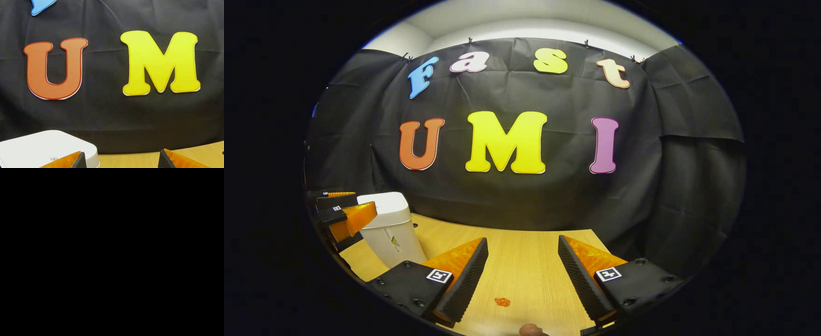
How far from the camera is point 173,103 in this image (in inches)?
23.56

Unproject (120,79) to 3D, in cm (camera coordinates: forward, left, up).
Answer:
(61.3, -3.5, 2.1)

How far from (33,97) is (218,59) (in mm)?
868

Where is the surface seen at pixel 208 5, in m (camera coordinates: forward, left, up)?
(0.603, -0.503, 0.487)

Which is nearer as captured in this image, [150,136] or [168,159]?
[168,159]

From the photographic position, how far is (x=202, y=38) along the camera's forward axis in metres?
0.60

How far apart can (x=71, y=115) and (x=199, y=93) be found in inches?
22.20

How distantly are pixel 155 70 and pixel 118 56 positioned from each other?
0.525ft

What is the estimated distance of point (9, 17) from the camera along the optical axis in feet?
2.15

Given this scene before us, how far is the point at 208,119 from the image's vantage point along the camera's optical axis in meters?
0.60

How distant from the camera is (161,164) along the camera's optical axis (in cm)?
12.5

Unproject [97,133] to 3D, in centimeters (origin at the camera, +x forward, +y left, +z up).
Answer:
(63.1, 6.4, -24.0)

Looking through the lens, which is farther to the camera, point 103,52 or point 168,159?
point 103,52

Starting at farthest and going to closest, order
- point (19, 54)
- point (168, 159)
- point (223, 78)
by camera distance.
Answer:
1. point (19, 54)
2. point (223, 78)
3. point (168, 159)

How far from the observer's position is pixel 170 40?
601 millimetres

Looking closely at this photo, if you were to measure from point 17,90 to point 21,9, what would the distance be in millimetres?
510

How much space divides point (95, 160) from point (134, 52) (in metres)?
0.48

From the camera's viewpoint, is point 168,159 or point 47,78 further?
point 47,78

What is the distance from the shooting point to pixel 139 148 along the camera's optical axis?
25.62 inches

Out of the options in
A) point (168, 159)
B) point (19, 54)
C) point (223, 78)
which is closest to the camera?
point (168, 159)

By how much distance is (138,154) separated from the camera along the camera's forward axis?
665 mm

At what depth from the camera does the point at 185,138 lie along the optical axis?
62.9 cm
